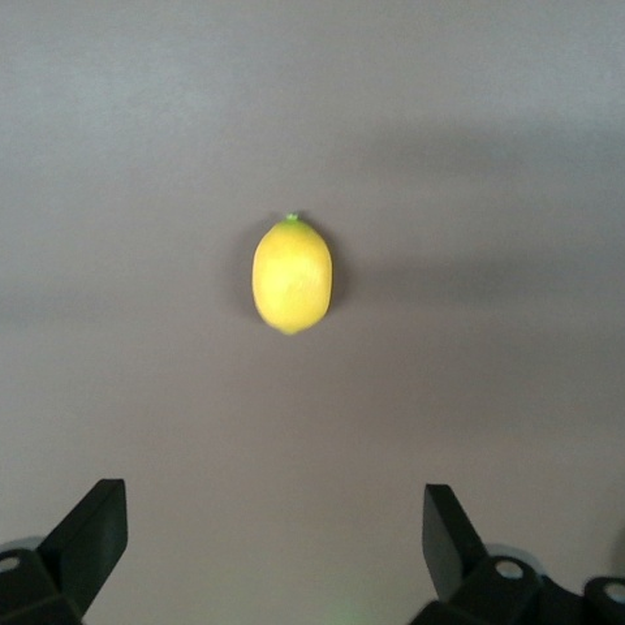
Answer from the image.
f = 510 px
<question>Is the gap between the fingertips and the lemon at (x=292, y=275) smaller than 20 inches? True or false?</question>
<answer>True.</answer>
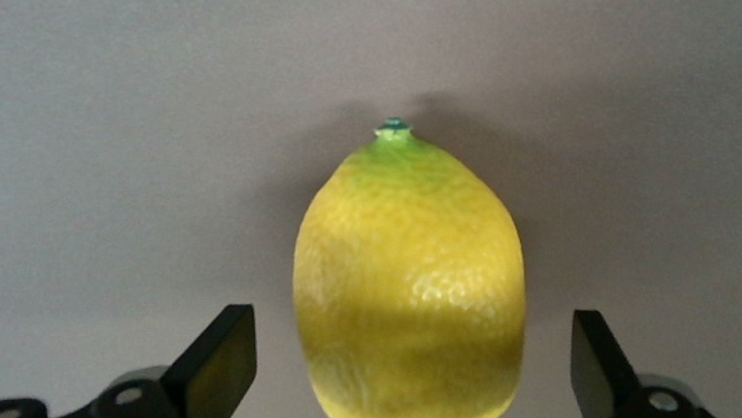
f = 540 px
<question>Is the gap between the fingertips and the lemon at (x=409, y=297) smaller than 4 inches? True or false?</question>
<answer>True.</answer>
